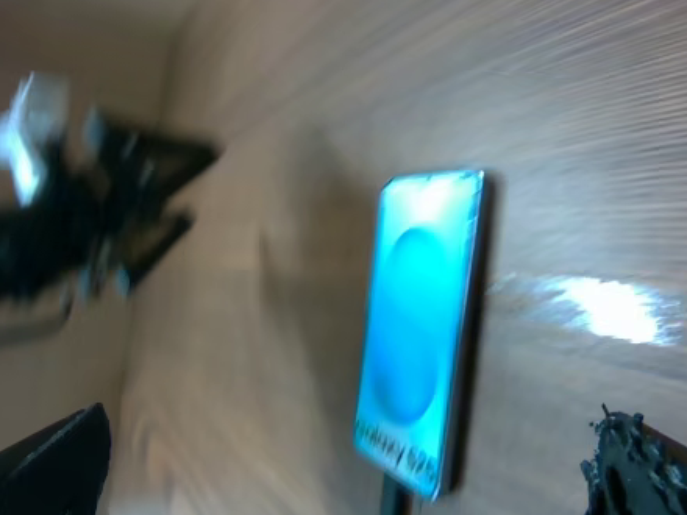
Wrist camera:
Give the 3D distance separating point (569, 163) and point (164, 237).
roughly 11.8 in

Please compare point (467, 31) and point (386, 80) and say which is nearer to the camera.
point (467, 31)

Estimate how far from the lens point (124, 50) is.
roughly 30.7 in

Point (569, 163) vs point (36, 451), which is nearer the lens?
point (36, 451)

What's the depth of point (164, 237) in this frame?
roughly 15.2 in

What's the camera depth reading for point (353, 395)?
roughly 11.0 in

